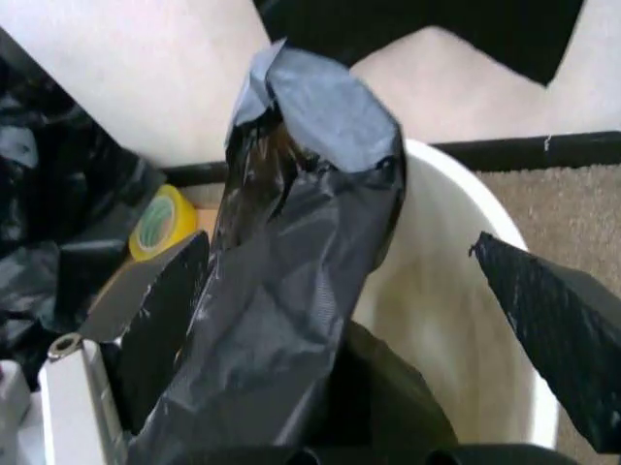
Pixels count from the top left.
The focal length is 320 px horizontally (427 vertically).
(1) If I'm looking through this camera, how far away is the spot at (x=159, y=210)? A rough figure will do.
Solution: ~605 mm
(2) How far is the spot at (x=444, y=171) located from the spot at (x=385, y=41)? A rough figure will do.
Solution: ~176 mm
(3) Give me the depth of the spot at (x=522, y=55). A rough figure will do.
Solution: ~296 mm
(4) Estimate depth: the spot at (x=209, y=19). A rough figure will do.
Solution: ~409 mm
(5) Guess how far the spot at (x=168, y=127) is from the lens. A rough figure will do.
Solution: ~597 mm
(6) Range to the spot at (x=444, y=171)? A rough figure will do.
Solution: ~252 mm
